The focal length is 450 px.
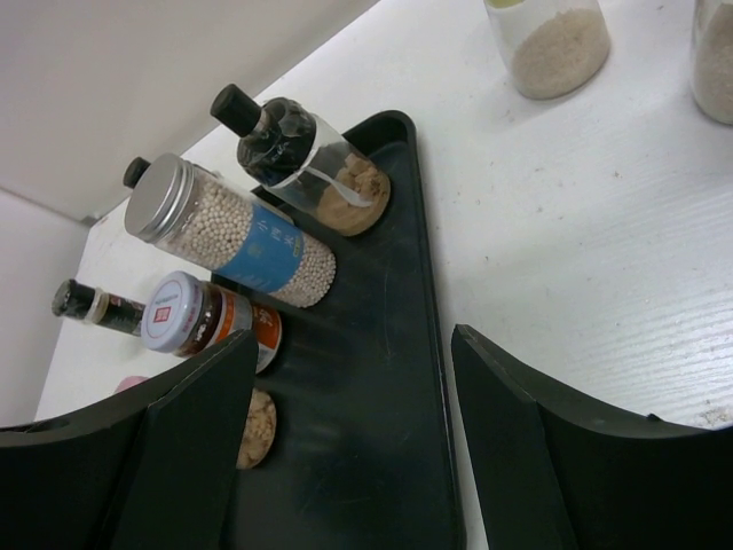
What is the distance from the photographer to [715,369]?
200 millimetres

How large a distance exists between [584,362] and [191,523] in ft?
0.672

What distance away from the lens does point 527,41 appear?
269 millimetres

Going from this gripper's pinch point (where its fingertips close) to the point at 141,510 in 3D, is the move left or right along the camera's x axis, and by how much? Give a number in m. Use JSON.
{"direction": "left", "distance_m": 0.033}

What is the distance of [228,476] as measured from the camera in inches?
4.64

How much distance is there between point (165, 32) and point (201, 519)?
1.941 ft

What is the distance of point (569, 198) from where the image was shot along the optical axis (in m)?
0.270

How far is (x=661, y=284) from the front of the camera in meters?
0.224

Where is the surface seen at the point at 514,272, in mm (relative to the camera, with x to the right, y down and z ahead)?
(90, -4, 275)

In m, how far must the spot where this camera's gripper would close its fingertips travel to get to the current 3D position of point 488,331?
0.146

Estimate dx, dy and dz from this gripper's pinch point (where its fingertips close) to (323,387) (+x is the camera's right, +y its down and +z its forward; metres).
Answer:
(-0.029, 0.062, 0.187)

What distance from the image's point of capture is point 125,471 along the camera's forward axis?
7.0 centimetres

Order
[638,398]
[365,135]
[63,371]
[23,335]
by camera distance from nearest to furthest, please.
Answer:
[638,398]
[365,135]
[63,371]
[23,335]

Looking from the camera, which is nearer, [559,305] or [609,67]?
[559,305]

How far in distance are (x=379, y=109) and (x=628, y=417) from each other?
38.7 centimetres

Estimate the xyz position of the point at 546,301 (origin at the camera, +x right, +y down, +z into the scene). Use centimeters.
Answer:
(10.2, 1.3, 25.7)

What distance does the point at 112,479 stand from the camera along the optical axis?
0.066m

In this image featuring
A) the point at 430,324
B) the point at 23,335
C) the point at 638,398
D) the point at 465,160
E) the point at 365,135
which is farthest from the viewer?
the point at 23,335

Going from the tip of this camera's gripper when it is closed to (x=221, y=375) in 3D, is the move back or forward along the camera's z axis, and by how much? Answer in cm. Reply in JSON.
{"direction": "back", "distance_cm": 3.6}

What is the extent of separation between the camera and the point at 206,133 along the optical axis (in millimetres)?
681

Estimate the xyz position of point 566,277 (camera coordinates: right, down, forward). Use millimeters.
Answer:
(112, -1, 255)

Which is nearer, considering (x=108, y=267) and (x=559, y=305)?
(x=559, y=305)

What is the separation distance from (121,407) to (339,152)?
0.860 ft

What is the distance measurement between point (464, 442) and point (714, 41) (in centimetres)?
23.1

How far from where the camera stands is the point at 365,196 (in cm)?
34.4

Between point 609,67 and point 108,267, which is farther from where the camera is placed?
point 108,267

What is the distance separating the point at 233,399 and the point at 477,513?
17.6cm
